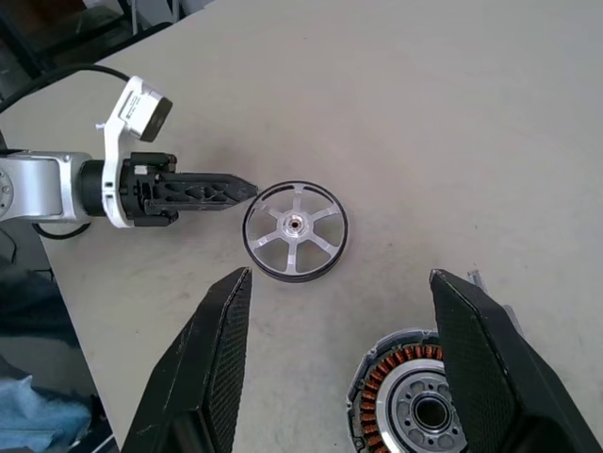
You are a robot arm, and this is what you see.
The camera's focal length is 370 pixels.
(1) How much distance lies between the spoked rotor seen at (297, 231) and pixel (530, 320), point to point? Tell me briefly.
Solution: Somewhere around 0.164 meters.
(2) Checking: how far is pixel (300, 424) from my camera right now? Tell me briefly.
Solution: I'd estimate 0.228 meters.
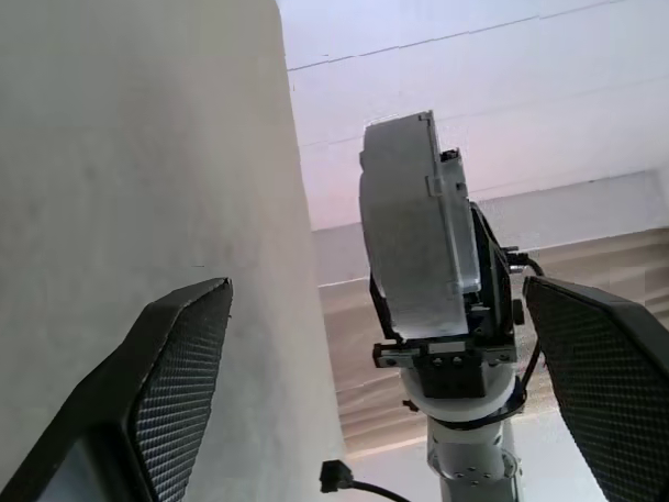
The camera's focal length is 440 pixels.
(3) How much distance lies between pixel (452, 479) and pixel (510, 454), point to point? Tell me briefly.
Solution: Somewhere around 0.041 meters.
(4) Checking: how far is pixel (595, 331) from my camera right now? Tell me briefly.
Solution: I'd estimate 0.076 meters.
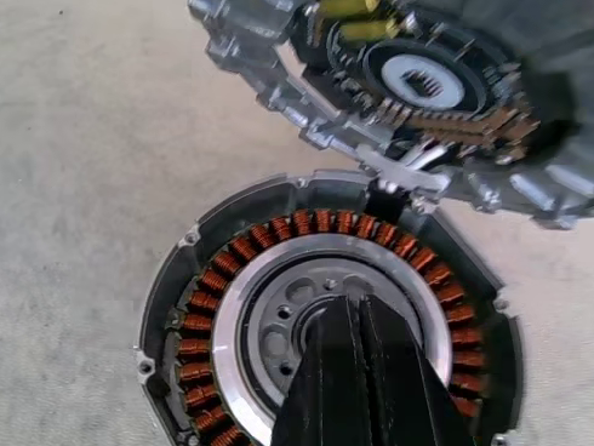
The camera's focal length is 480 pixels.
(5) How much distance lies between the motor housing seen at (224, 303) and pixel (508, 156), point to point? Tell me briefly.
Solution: Somewhere around 0.065 meters.
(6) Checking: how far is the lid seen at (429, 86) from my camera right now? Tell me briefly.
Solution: I'd estimate 0.080 meters.
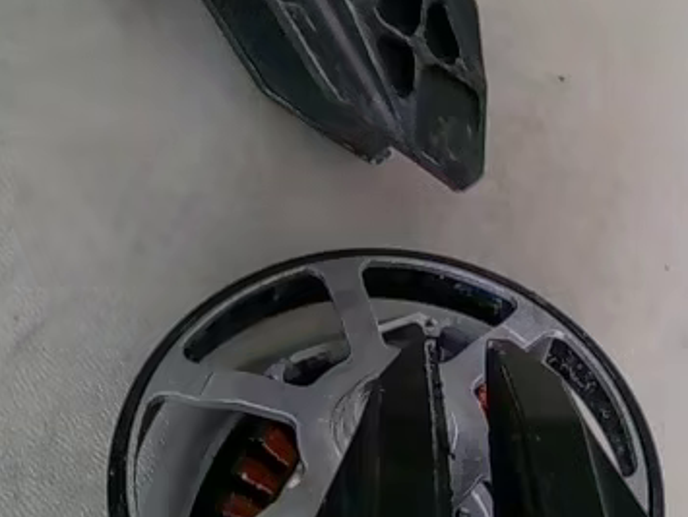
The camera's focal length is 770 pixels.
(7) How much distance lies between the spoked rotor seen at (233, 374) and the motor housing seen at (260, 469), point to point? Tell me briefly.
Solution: Somewhere around 0.014 meters.
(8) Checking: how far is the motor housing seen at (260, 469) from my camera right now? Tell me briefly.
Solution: I'd estimate 0.108 meters.
